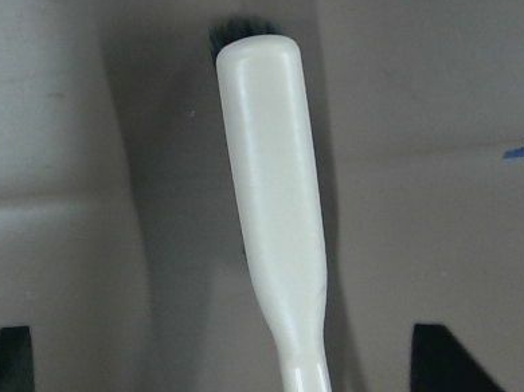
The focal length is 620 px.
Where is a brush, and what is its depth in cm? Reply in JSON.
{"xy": [259, 66], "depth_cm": 27.3}
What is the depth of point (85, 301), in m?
0.362
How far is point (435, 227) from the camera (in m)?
0.357
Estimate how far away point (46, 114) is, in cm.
33.5
